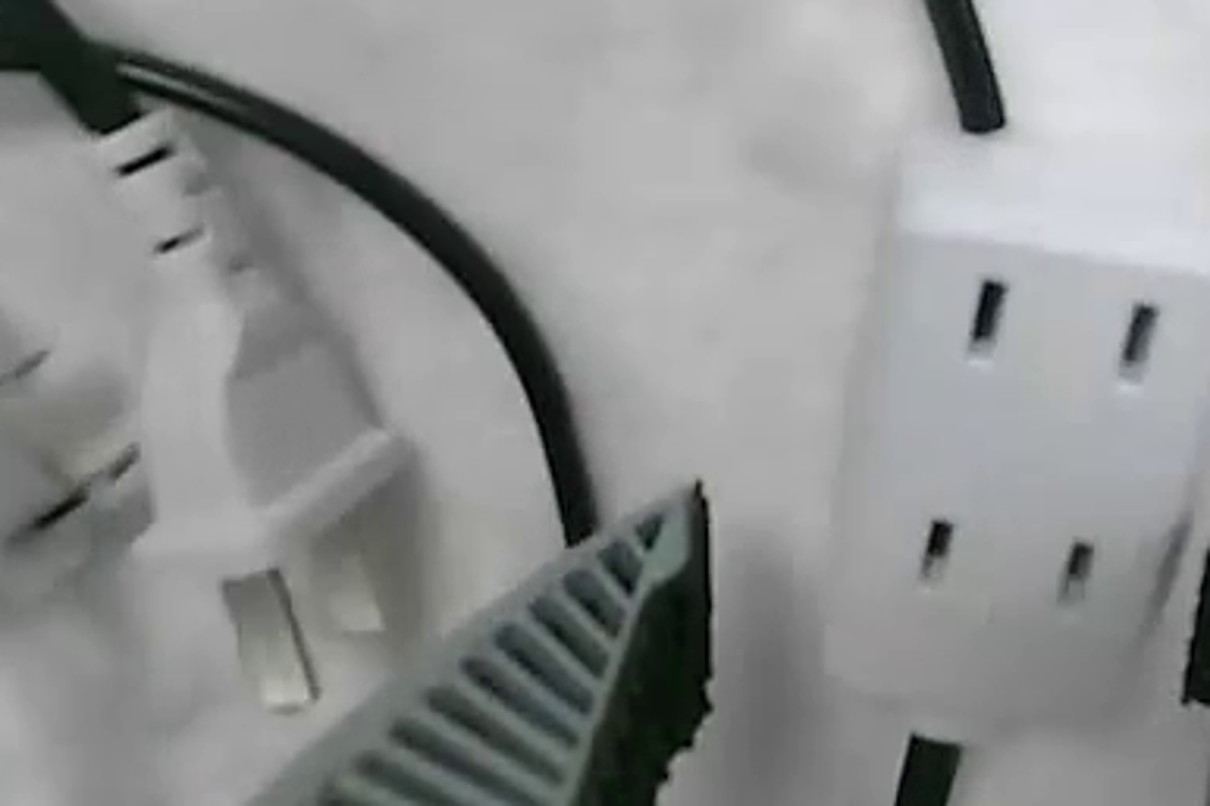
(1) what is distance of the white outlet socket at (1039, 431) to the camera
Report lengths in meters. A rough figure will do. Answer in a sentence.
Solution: The depth of the white outlet socket at (1039, 431) is 0.13 m.
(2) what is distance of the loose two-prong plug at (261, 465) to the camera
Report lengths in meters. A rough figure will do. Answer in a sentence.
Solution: The depth of the loose two-prong plug at (261, 465) is 0.13 m.
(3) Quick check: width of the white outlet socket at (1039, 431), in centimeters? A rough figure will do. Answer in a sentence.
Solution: The white outlet socket at (1039, 431) is approximately 3 cm in width.
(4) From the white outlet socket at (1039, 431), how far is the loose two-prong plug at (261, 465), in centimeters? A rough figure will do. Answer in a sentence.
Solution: As the crow flies, the white outlet socket at (1039, 431) to the loose two-prong plug at (261, 465) is 7 cm.
